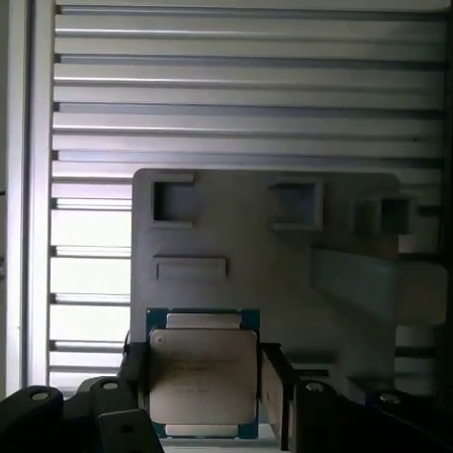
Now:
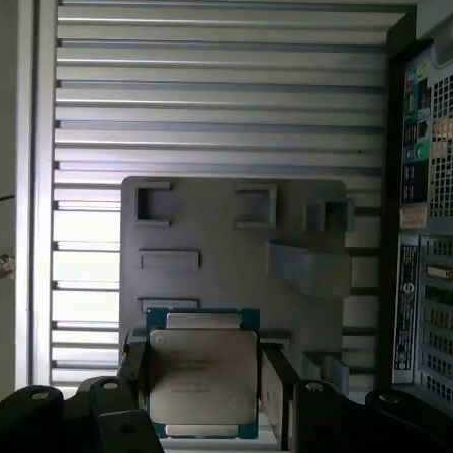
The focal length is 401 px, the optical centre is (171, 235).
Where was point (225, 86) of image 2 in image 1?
[257, 62]
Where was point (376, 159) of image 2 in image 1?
[437, 148]
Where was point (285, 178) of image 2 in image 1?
[328, 171]
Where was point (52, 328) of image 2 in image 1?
[49, 348]
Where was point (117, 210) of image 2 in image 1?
[128, 209]
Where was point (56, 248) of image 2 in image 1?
[54, 254]
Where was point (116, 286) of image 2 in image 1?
[126, 299]
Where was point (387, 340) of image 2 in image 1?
[452, 364]
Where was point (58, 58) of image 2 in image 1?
[56, 28]
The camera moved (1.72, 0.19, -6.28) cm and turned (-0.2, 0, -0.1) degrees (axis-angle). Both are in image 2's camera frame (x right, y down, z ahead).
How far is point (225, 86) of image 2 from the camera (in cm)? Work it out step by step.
Match in image 1: (257, 62)
Lens distortion: small
Corrected for the turn = (257, 62) rotated by (0.2, 0, 0.1) degrees = (257, 60)
Shift in x = 257 − 225 = 32 px
Pixels from centre = 257 − 171 = 86 px
Depth = (focal length × move right − pixels from centre × move ahead) / shift = (401 × 1.72 − 86 × (-6.28)) / 32 = (689.72 − (-540.08)) / 32 = 1229.8 / 32 = 38.4 cm
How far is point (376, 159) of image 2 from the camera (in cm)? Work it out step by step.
Match in image 1: (437, 148)
Lens distortion: small
Corrected for the turn = (437, 148) rotated by (0.2, 0, 0.1) degrees = (437, 147)
Shift in x = 437 − 376 = 61 px
Pixels from centre = 437 − 171 = 266 px
Depth = (focal length × move right − pixels from centre × move ahead) / shift = (401 × 1.72 − 266 × (-6.28)) / 61 = (689.72 − (-1670.48)) / 61 = 2360.2 / 61 = 38.7 cm
